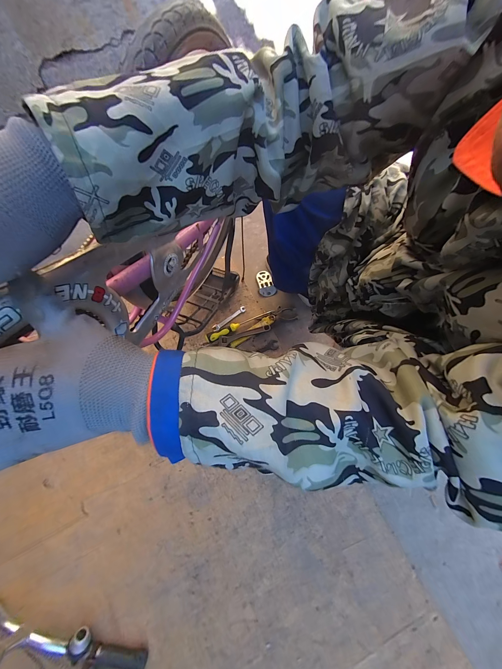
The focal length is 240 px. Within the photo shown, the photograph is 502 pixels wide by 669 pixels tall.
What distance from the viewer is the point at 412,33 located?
0.166m

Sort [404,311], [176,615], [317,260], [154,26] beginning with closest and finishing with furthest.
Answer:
[154,26]
[404,311]
[317,260]
[176,615]

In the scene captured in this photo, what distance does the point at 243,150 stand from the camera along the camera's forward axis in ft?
0.711

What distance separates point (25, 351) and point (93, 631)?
78.8cm

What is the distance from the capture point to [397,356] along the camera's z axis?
20.5cm

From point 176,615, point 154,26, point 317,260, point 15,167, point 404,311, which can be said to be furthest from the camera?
point 176,615

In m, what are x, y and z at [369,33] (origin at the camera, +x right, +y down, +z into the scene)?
(0.090, -0.228, 0.179)

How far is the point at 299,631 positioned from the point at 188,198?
90.3 centimetres

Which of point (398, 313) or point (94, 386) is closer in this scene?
point (94, 386)

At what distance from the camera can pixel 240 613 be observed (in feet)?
1.861

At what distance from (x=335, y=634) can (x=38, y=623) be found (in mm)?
682

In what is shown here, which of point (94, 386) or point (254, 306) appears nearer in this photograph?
point (94, 386)

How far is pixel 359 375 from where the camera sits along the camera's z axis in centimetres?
18.3

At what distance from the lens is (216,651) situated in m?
0.545

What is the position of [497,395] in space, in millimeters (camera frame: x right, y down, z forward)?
(161, 40, 155)

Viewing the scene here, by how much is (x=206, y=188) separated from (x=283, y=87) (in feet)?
0.358

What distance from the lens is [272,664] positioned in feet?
1.755

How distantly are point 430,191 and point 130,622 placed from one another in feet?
3.188

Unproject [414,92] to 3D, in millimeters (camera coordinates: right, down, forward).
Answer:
(126, -186, 182)

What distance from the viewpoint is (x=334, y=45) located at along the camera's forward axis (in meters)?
0.197

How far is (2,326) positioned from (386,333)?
0.475 m

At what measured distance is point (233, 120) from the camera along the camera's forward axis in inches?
7.28

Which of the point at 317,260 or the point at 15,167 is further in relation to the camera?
the point at 317,260
